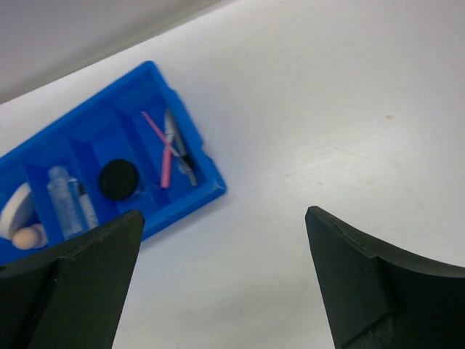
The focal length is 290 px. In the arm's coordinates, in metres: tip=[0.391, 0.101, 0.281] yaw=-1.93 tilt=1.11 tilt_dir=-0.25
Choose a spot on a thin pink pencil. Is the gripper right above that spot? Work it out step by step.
Thin pink pencil: pixel (155, 129)
Where the gripper would land: (273, 230)
Gap right in the picture ≈ -0.172 m
Gap up in the picture ≈ 0.157 m
Picture right, in the arm's axes = (cos(yaw), sin(yaw)) = (cos(-1.93), sin(-1.93)) = (-0.352, -0.936)
Picture up, in the arm's axes = (-sin(yaw), cos(yaw)) = (0.936, -0.352)
Move = gap right × picture right + gap up × picture up = -0.172 × (-0.352, -0.936) + 0.157 × (0.936, -0.352) = (0.207, 0.106) m
Target = tip + move = (0.391, 0.101) + (0.207, 0.106) = (0.598, 0.207) m
Distance to move = √(0.207² + 0.106²) = 0.233 m
Lined up (within 0.02 m)? 0.233 ≥ 0.02, so no
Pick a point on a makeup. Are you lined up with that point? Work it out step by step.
Makeup: pixel (118, 179)
Where the gripper would land: (273, 230)
Gap right in the picture ≈ -0.218 m
Gap up in the picture ≈ 0.075 m
Picture right, in the arm's axes = (cos(yaw), sin(yaw)) = (cos(-1.93), sin(-1.93)) = (-0.352, -0.936)
Picture up, in the arm's axes = (-sin(yaw), cos(yaw)) = (0.936, -0.352)
Move = gap right × picture right + gap up × picture up = -0.218 × (-0.352, -0.936) + 0.075 × (0.936, -0.352) = (0.147, 0.178) m
Target = tip + move = (0.391, 0.101) + (0.147, 0.178) = (0.538, 0.279) m
Distance to move = √(0.147² + 0.178²) = 0.231 m
Lined up (within 0.02 m)? 0.231 ≥ 0.02, so no
